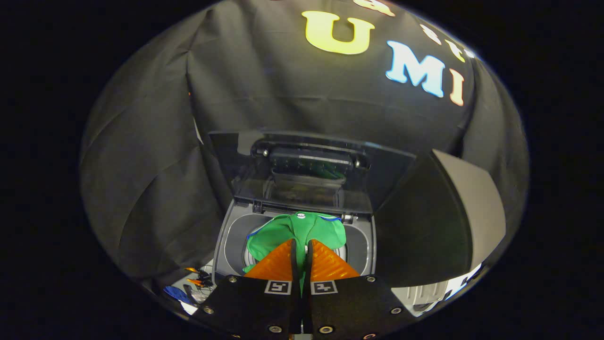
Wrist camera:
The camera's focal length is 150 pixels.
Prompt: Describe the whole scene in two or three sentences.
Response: A gripper with orange fingers reaches toward an open appliance that looks like a top-loading washing machine, with green fabric inside it. Dark cloth hangs behind the machine, with large colorful letters on it, including a yellow U and a pale blue M. The wide-angle view is round, with black corners around it.

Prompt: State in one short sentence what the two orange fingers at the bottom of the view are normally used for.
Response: They are used to grip and pick up objects.

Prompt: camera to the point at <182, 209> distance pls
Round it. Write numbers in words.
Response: twenty-three inches

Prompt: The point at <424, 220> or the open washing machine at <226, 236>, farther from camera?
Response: the open washing machine at <226, 236>

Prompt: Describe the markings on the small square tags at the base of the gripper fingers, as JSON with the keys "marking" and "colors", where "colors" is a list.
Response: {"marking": "blocky square fiducial-style pattern", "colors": ["black", "white"]}

